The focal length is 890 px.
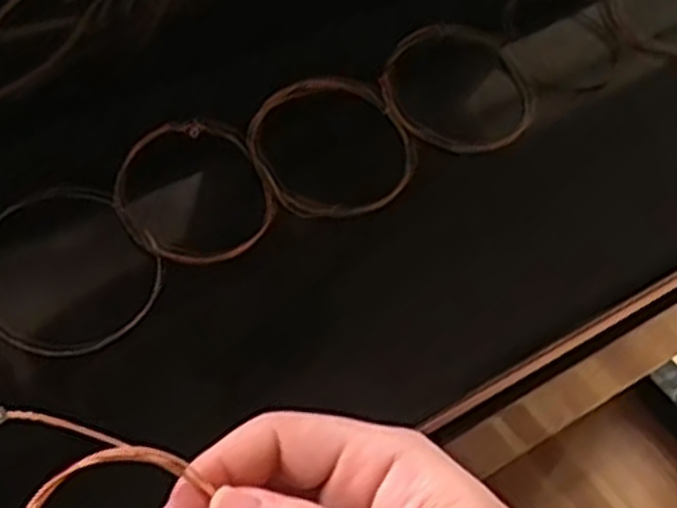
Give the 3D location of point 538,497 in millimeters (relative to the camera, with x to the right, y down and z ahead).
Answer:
(257, 314, 1156)

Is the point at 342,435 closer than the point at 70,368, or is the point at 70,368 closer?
the point at 342,435

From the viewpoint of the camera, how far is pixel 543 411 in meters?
1.200

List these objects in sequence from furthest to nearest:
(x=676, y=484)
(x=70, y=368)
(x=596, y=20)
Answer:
(x=676, y=484) → (x=70, y=368) → (x=596, y=20)

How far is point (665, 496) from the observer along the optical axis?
1125mm

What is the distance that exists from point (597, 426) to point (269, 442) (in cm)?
102.0

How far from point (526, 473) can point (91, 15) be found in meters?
0.962

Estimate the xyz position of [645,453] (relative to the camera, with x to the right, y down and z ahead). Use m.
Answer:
(0.395, 0.257, 1.163)

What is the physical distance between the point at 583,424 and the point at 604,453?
0.046m

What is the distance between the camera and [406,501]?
241 mm

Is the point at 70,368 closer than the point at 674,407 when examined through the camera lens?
Yes

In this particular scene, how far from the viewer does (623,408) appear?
1.202 metres

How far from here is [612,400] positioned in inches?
47.62

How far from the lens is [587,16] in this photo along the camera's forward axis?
1.539ft

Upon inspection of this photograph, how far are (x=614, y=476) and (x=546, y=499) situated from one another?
3.53 inches

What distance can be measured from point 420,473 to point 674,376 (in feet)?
3.278

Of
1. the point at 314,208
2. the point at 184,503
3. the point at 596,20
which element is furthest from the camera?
the point at 596,20

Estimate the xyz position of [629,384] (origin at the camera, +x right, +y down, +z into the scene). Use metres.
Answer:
(0.393, 0.177, 1.221)

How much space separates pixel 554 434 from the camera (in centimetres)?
118.2

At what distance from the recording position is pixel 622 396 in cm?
121.0

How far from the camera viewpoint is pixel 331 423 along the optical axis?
25.5 centimetres

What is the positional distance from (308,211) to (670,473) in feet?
3.072
